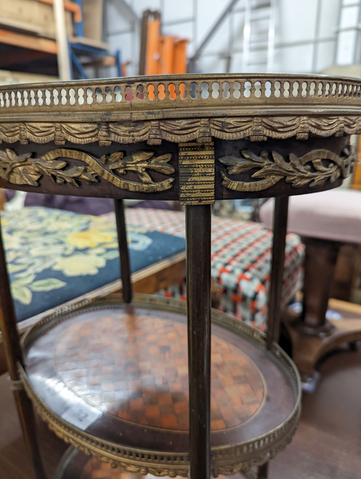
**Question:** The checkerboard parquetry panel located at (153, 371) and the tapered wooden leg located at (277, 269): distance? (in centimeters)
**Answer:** 22.2 centimeters

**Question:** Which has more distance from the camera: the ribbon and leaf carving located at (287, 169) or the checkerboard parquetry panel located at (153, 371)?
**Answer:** the checkerboard parquetry panel

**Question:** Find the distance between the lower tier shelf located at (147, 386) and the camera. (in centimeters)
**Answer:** 60.0 centimeters

